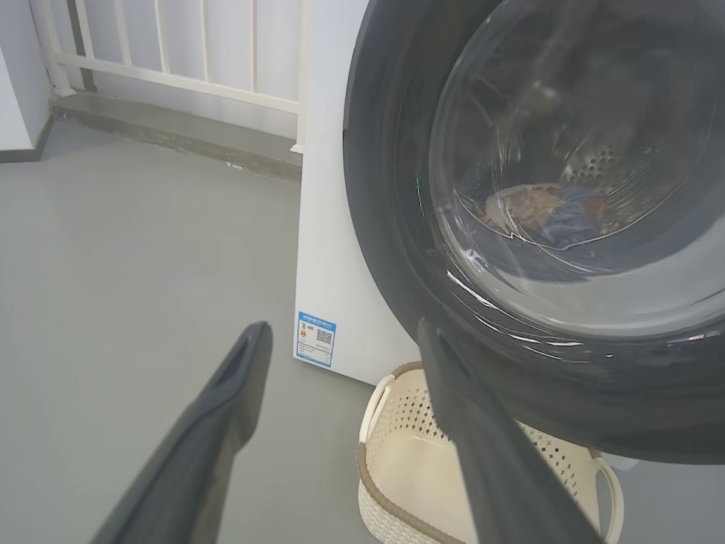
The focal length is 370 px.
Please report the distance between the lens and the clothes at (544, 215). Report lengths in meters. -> 0.49 m
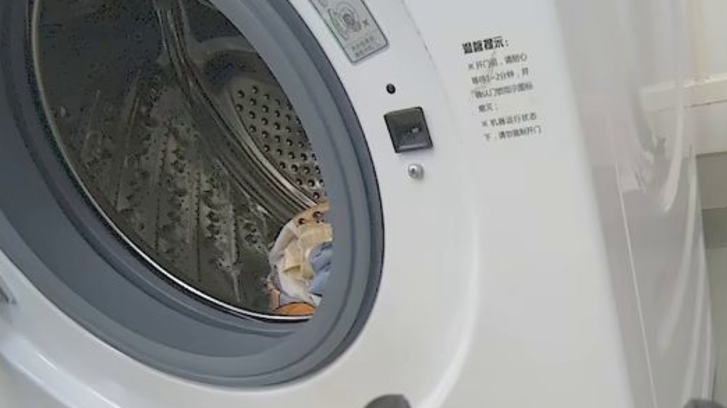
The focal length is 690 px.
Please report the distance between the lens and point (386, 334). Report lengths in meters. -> 0.43 m
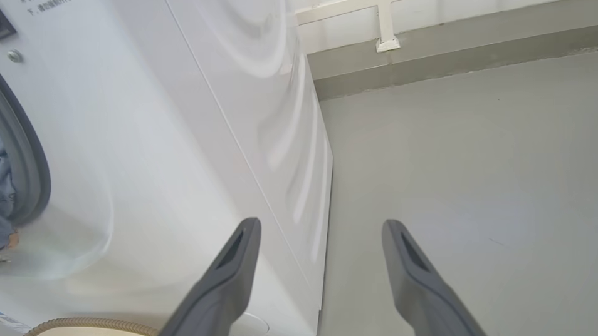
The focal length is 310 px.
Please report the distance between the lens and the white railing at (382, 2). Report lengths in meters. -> 0.83 m
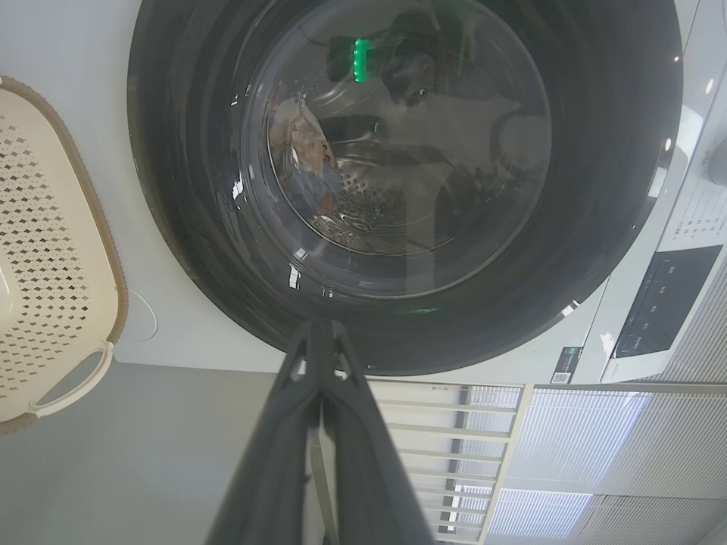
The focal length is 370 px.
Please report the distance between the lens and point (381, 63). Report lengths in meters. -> 0.33 m
